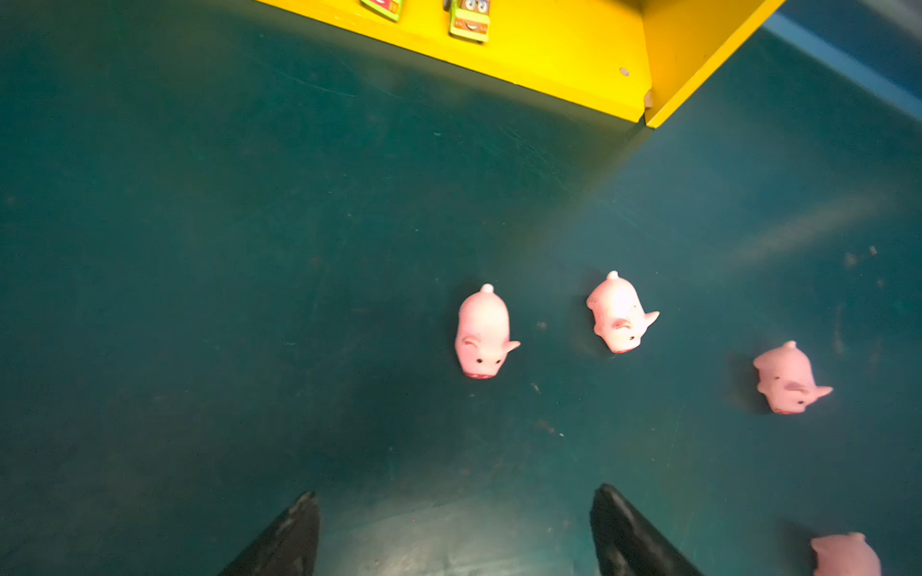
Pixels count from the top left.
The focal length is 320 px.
How far to go forward till I'm level with the pink pig at pixel (481, 341)?
Answer: 3.5 inches
What lateral correction lines the TCP up with the pink pig at pixel (481, 341)?
Answer: right 0.6 inches
